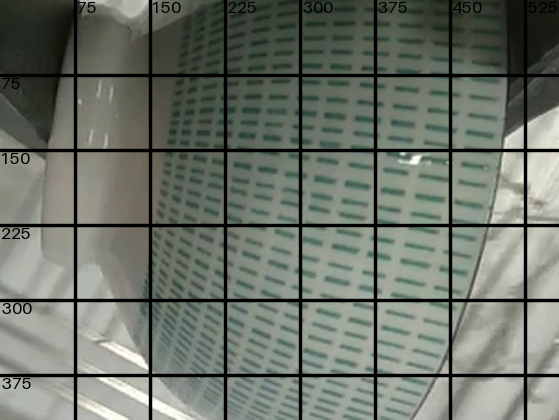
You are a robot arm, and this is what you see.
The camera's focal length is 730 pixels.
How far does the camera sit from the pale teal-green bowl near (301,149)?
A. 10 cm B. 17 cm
A. 10 cm

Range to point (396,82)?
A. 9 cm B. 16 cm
A. 9 cm

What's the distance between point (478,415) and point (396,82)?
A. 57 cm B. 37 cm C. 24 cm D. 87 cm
B. 37 cm

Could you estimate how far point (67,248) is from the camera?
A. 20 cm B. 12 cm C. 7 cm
B. 12 cm

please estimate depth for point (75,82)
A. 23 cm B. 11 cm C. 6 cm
B. 11 cm

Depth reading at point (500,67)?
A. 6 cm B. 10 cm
B. 10 cm

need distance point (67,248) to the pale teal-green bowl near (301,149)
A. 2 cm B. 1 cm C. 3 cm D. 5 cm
D. 5 cm

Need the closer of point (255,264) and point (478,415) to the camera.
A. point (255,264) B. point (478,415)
A. point (255,264)

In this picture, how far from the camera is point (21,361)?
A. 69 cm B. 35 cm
B. 35 cm

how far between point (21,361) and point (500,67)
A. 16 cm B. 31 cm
B. 31 cm

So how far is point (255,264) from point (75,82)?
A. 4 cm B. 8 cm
A. 4 cm

